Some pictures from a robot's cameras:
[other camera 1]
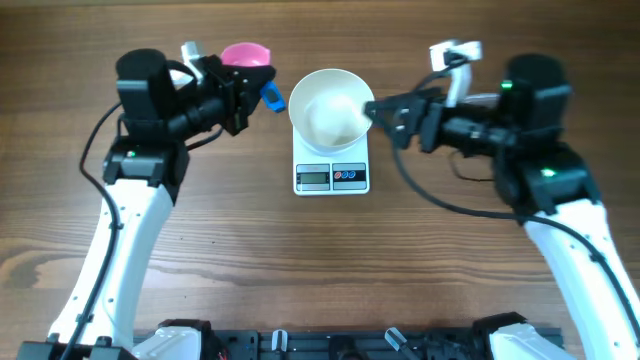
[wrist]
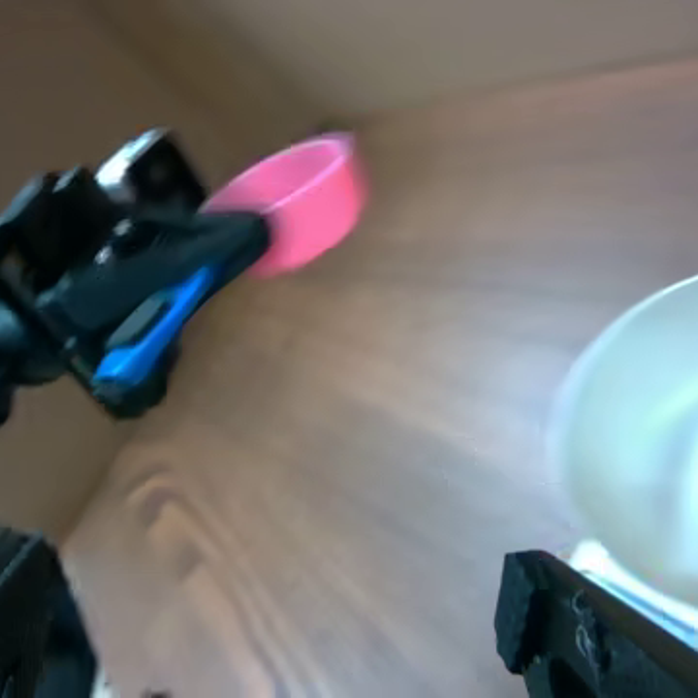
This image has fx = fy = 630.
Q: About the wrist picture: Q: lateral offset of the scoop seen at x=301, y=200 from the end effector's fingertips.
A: right: 0.2 in
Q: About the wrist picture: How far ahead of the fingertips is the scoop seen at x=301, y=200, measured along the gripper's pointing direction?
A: 6.2 in
